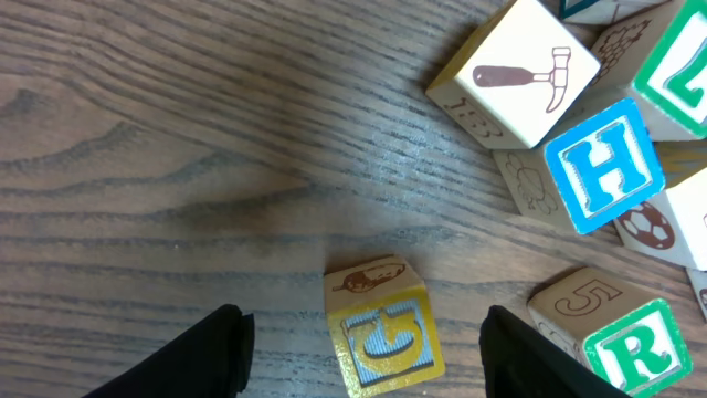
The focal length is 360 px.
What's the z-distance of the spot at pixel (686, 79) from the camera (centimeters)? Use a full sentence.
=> The depth of the spot at pixel (686, 79) is 10.1 cm.
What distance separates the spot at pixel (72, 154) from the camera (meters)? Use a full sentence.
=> From the viewpoint of this photo, the spot at pixel (72, 154) is 0.118 m away.
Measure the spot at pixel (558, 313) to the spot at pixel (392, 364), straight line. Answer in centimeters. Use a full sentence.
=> The vector from the spot at pixel (558, 313) to the spot at pixel (392, 364) has a length of 6.4 cm.
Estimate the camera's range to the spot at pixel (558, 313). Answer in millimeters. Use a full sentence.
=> Measured from the camera, the spot at pixel (558, 313) is 125 mm away.
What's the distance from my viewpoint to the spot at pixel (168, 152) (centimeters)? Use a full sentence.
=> The z-distance from the camera to the spot at pixel (168, 152) is 12.0 cm.
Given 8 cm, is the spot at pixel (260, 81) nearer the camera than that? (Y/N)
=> N
